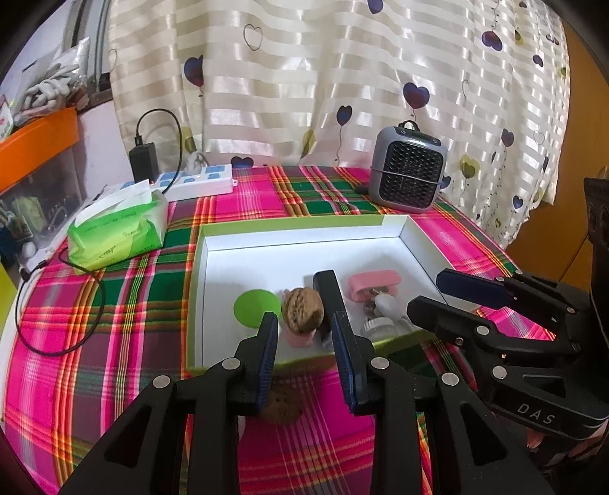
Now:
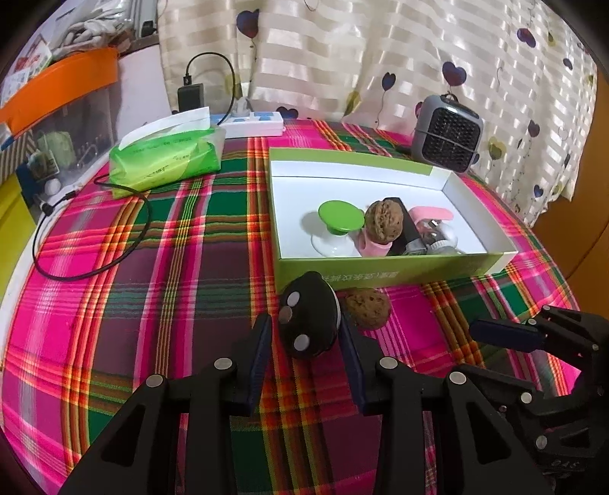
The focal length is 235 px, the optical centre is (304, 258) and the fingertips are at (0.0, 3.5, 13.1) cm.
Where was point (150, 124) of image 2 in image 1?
[100, 201]
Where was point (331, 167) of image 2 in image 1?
[270, 235]
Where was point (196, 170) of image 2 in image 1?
[141, 248]
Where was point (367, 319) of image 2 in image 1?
[274, 420]
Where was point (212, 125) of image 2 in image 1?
[155, 195]
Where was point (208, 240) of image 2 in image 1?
[148, 329]
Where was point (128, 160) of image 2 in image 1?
[84, 237]
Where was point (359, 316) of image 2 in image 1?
[266, 418]
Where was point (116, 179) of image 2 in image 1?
[74, 259]
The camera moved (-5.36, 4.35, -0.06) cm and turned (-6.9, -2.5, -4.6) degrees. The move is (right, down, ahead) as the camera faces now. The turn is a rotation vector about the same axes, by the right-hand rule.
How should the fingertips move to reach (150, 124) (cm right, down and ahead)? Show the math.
In image 1: (100, 201)
Lens distortion: too large to triangulate
Estimated depth ≈ 18.8 cm
Right of the camera ≈ -17.3 cm
Down from the camera ≈ -15.0 cm
Offset = (right, down, depth) - fingertips = (-17.3, -15.0, 18.8) - (0.0, 3.5, 13.1) = (-17.3, -18.5, 5.7) cm
Between the fingers? no
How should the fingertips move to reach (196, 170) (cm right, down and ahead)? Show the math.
In image 1: (141, 248)
Lens distortion: too large to triangulate
Estimated depth ≈ 21.8 cm
Right of the camera ≈ -11.5 cm
Down from the camera ≈ -9.4 cm
Offset = (right, down, depth) - fingertips = (-11.5, -9.4, 21.8) - (0.0, 3.5, 13.1) = (-11.5, -12.9, 8.7) cm
Between the fingers? no
